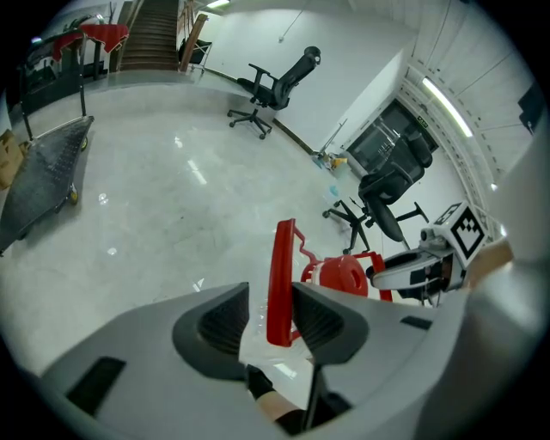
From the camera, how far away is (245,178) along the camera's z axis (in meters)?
0.91

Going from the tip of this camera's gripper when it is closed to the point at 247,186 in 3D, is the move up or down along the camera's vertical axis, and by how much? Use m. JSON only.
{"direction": "up", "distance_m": 0.289}

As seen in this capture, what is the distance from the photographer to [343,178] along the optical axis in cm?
239.8

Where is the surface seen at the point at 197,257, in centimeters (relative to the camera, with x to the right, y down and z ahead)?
(-32.2, 15.9, 49.3)

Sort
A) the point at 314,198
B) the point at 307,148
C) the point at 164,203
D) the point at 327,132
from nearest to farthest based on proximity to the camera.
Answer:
the point at 164,203 → the point at 314,198 → the point at 327,132 → the point at 307,148

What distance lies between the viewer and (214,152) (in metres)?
0.90

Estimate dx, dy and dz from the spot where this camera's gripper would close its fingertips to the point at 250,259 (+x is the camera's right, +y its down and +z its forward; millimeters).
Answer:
(-118, 137, 498)

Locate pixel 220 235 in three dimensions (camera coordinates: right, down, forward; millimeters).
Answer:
(-254, 77, 595)

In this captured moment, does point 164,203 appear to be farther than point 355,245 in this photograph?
No

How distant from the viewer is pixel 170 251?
447 mm

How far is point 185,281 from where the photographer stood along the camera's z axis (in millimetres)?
420

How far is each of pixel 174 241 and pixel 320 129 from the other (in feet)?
7.58

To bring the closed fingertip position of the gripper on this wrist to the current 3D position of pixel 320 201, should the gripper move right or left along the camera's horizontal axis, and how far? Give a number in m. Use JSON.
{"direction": "right", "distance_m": 0.486}

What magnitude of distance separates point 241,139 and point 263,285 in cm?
134.6

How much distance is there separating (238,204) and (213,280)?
435 millimetres

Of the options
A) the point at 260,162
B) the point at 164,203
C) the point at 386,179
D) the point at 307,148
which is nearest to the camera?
the point at 164,203

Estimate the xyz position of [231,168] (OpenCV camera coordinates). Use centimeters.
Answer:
(-30.6, -37.6, 89.2)

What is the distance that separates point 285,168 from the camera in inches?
51.34

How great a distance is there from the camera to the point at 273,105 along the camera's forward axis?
3.799 ft

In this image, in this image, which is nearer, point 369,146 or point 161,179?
point 161,179

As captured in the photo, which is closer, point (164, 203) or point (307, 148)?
point (164, 203)

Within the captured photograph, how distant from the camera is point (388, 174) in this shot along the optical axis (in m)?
0.78

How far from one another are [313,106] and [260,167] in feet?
5.30

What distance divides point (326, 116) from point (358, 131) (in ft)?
7.70

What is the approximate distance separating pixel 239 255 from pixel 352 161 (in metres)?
4.48

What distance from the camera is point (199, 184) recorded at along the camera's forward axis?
0.69 m

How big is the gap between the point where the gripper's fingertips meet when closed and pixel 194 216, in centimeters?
61.7
